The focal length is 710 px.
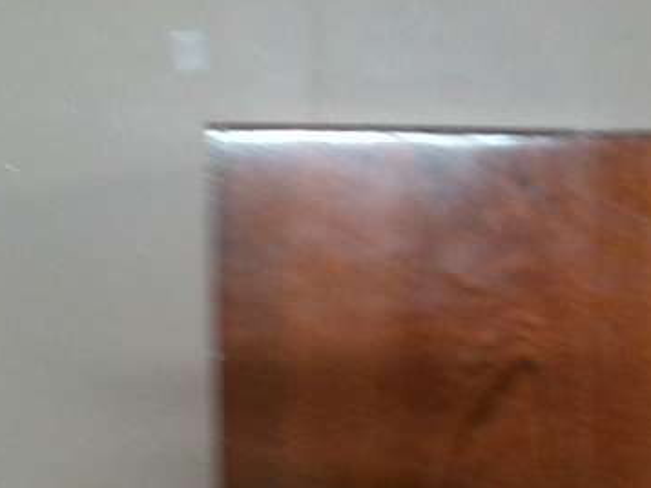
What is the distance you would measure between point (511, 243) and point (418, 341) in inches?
2.62

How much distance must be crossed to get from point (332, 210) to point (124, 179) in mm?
269

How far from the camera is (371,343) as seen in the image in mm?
349

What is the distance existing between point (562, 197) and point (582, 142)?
0.091 ft

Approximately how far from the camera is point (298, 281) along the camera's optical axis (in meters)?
0.349

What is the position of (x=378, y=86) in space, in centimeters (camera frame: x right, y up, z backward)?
(4.1, 11.9, -54.9)

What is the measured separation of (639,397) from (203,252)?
343 millimetres

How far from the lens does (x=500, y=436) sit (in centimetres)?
34.8

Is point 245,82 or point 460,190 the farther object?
point 245,82

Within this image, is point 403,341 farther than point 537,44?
No

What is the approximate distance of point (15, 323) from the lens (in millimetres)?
573

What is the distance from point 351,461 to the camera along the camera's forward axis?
352 mm

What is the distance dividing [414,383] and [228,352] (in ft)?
0.310

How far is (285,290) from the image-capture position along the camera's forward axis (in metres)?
0.350

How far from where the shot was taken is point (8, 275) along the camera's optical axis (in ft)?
1.874

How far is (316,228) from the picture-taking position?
34.8 centimetres

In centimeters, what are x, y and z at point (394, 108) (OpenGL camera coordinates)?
(5.4, 10.3, -55.0)

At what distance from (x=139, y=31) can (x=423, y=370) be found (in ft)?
1.170

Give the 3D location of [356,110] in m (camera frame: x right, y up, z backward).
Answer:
(0.024, 0.101, -0.551)

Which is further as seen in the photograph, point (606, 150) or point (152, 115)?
point (152, 115)

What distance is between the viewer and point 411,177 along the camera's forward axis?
1.132 feet
